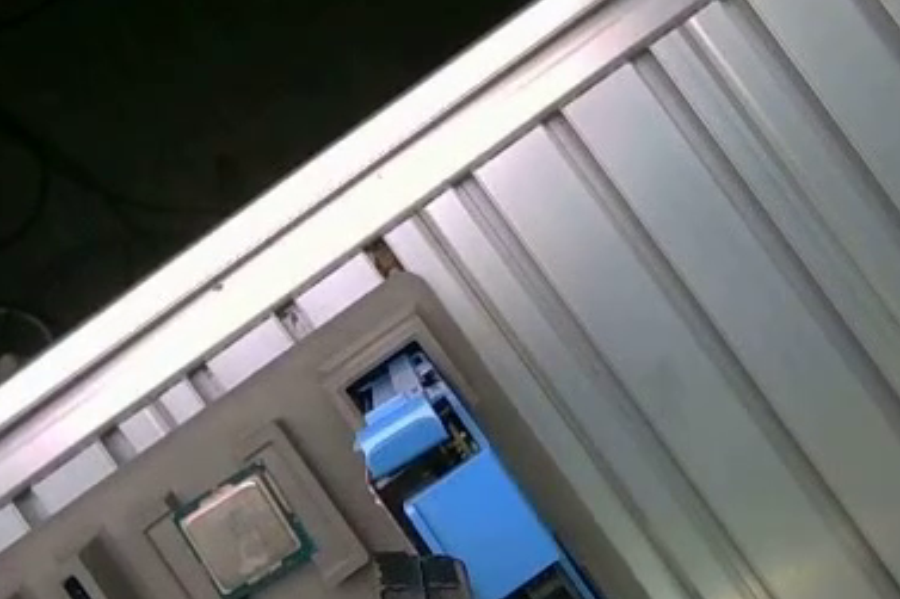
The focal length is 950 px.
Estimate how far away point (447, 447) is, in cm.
19.1
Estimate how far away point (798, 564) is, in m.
0.34
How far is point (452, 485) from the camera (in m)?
0.19
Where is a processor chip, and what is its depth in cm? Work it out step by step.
Location: (239, 528)
Opposite edges: (198, 560), (284, 509)
Apparent size = √((284 − 198)² + (560 − 509)²) = 100 px
Real size ≈ 3.5 cm
Distance from the camera = focal length × real size ÷ apparent size = 950 × 3.5 ÷ 100 = 33.2 cm
